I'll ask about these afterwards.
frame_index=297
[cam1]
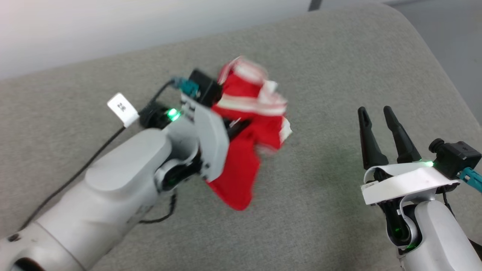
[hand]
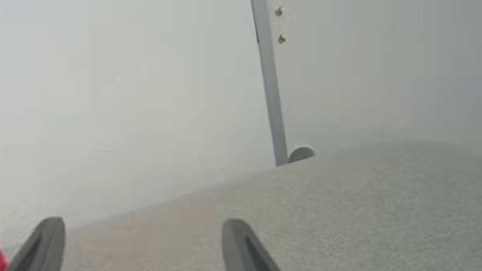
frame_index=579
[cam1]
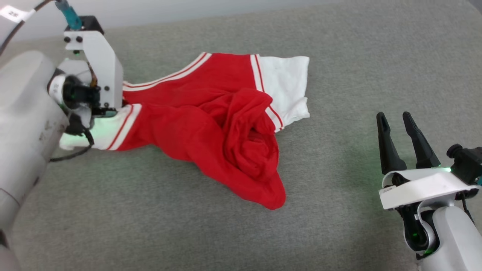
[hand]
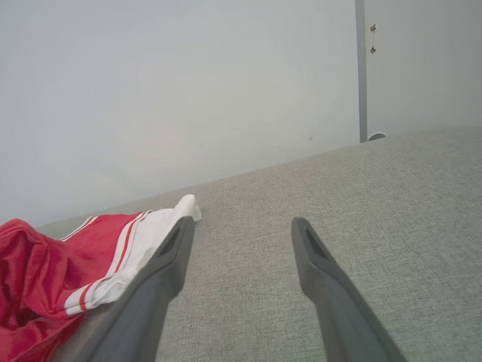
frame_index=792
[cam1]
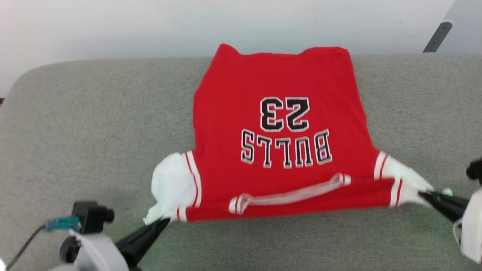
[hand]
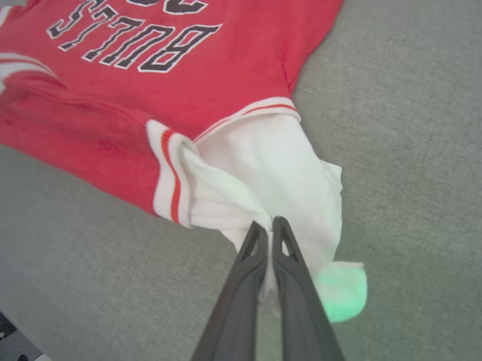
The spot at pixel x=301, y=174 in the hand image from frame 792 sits 137 mm from the camera.
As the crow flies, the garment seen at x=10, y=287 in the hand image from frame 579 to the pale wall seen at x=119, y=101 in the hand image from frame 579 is 396 mm.
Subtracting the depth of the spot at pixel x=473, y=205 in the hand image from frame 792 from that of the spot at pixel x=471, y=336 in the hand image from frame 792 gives -23 mm.
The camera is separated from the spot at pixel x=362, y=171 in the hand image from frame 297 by 417 mm.
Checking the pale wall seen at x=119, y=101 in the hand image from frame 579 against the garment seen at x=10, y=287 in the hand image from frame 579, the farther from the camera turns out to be the pale wall.
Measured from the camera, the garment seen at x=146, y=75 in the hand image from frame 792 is 205 mm away.
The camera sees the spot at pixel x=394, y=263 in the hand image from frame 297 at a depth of 284 mm.
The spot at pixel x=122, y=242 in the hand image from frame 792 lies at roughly 192 mm from the camera.
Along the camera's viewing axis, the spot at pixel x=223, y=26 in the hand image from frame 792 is 210 mm out.
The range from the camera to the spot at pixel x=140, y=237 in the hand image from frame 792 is 189 mm.
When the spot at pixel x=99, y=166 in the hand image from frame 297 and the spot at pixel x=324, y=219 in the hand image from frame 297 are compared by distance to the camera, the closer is the spot at pixel x=324, y=219 in the hand image from frame 297.
